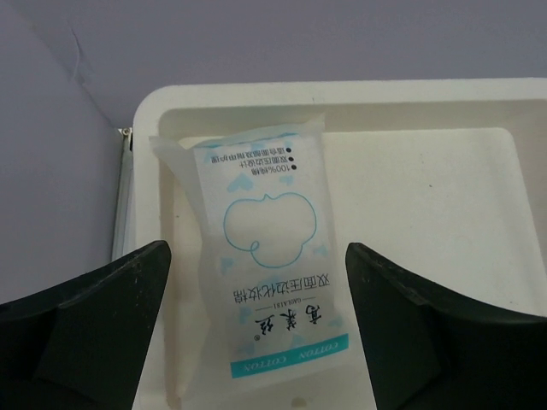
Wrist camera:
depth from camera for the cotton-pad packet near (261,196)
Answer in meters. Approx. 0.174m.
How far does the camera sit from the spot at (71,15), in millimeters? Approx. 286mm.
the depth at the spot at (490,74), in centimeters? Approx. 37.0cm.
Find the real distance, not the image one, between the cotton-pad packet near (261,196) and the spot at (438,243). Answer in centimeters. Approx. 12.6cm.
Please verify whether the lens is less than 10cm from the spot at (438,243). No.
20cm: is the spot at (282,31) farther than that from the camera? Yes.
